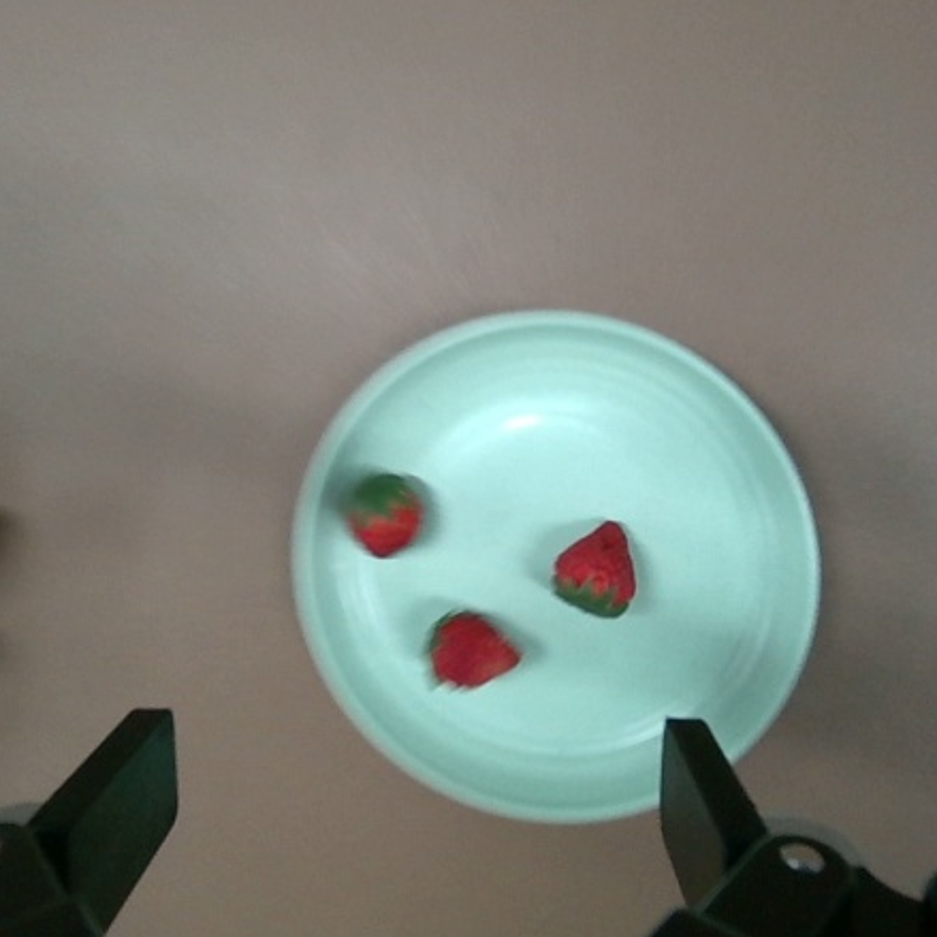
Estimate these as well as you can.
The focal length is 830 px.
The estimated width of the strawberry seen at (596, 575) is thirty-one millimetres.
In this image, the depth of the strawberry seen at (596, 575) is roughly three hundred twelve millimetres.
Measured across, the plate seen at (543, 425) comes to two hundred one millimetres.
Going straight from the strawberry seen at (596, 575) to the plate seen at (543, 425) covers sixty-three millimetres.
